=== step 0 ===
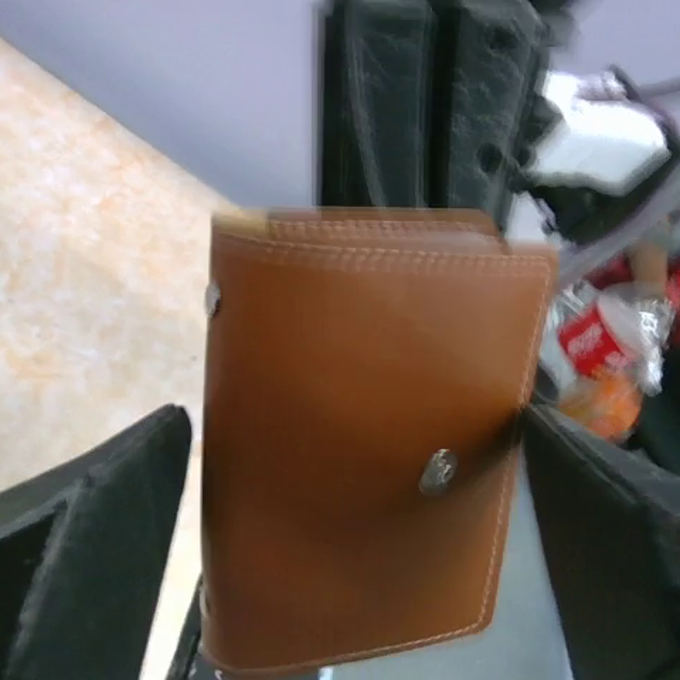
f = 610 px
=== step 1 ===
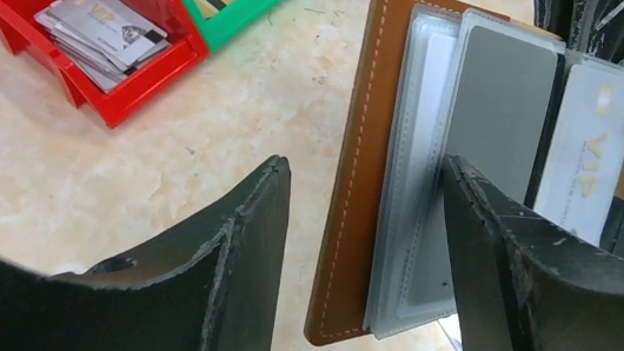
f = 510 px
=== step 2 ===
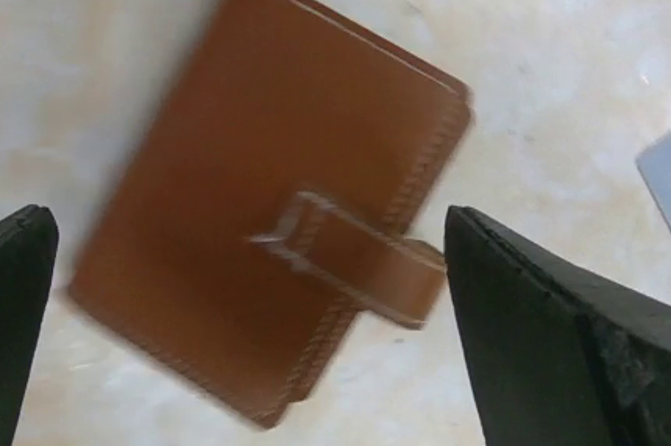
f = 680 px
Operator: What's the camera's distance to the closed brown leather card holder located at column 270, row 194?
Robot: 0.167m
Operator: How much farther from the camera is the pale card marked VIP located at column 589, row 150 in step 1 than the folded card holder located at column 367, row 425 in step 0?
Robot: 0.061m
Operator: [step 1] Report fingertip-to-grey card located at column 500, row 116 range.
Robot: 0.045m
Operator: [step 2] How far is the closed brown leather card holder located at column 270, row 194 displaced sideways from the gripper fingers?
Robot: 0.006m to the right
